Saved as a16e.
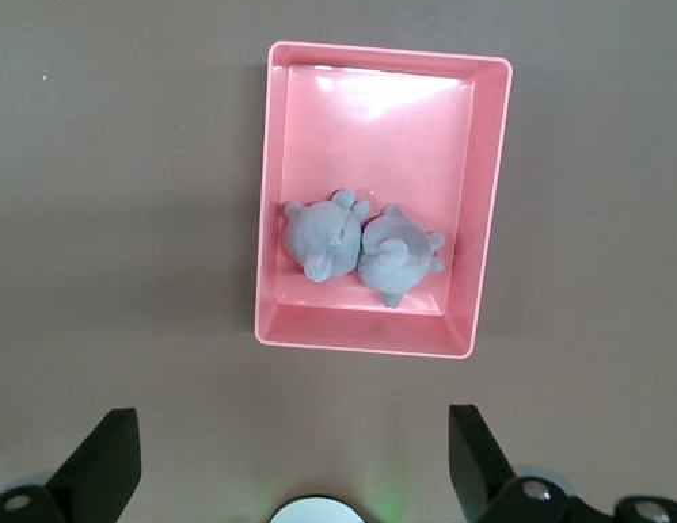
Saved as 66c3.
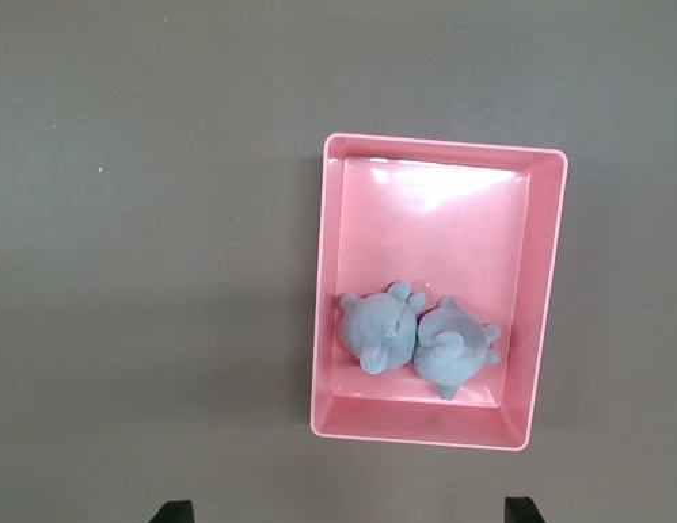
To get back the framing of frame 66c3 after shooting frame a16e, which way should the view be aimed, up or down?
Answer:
up
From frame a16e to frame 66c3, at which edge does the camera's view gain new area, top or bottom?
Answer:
top
